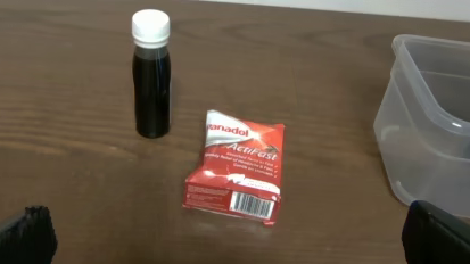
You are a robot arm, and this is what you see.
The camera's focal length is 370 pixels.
[request] For someone facing the lens head-on, which arm, right or left, would have to reach across their body to touch the white cap located at <150, 27>?
[reply] left
[request] Printed on a clear overhead transparency and flipped over, which side of the white cap located at <150, 27> would the red packet located at <236, 179> show up on, right or left?
[reply] left
